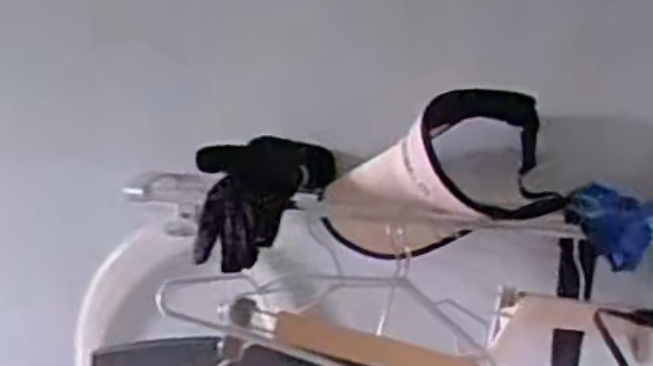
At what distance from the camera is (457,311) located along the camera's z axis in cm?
88.1

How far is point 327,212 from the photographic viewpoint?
0.954 m

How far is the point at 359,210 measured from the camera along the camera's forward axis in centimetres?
92.5

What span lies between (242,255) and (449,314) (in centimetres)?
21.9

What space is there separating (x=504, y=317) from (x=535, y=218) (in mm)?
199

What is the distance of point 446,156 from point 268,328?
294mm

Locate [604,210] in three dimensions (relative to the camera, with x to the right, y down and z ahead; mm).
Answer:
(265, 26, 830)

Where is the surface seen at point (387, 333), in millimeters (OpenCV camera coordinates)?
(61, 149, 869)

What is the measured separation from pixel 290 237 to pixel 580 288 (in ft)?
0.977

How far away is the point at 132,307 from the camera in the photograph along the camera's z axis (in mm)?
1089

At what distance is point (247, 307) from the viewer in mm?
837

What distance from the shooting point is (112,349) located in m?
1.041

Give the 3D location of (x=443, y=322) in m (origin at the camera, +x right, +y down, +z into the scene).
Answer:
(0.117, 0.139, 0.873)

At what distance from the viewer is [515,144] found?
954 millimetres

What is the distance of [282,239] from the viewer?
35.78 inches

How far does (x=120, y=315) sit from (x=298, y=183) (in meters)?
0.294

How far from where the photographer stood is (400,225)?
0.889 meters
